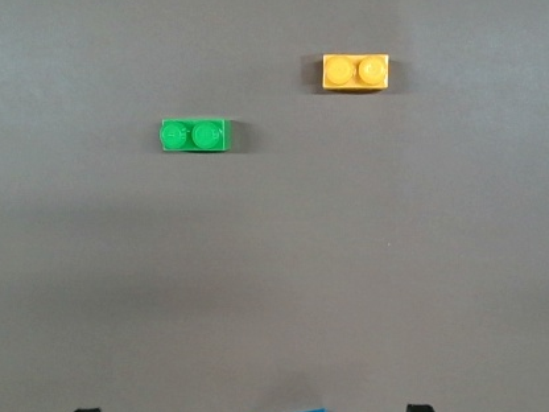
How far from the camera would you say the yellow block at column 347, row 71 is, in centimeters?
48.5 cm
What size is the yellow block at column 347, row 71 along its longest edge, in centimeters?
6.0 cm
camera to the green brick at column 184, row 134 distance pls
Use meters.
0.491 m
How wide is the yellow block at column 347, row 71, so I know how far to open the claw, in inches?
1.4 in
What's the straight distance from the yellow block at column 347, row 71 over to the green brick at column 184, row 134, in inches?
6.6 in
